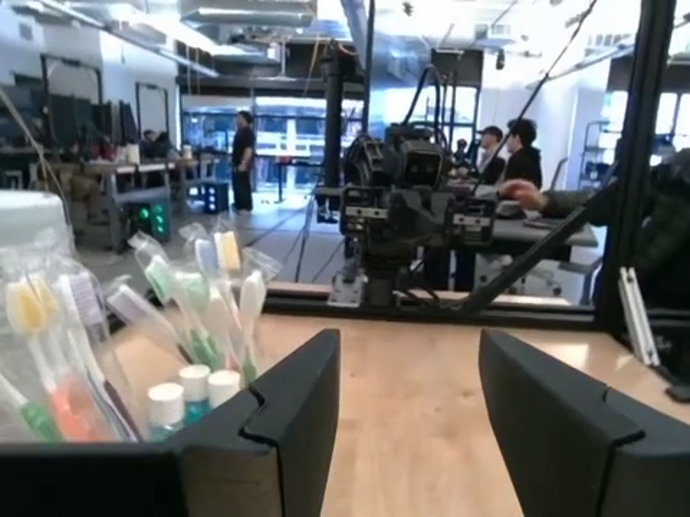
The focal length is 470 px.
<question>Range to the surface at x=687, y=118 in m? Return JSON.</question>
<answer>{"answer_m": 4.46}</answer>
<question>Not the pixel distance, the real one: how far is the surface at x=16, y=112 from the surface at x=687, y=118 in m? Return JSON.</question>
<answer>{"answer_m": 6.16}</answer>
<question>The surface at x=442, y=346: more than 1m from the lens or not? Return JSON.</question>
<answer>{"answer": false}</answer>
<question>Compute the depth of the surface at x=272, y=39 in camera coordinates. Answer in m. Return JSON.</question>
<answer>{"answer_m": 5.12}</answer>
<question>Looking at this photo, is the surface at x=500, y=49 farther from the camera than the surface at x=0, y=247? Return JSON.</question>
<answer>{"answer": true}</answer>
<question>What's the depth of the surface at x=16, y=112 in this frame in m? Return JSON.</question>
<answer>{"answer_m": 3.96}</answer>
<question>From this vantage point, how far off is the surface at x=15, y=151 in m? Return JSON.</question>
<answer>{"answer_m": 4.00}</answer>
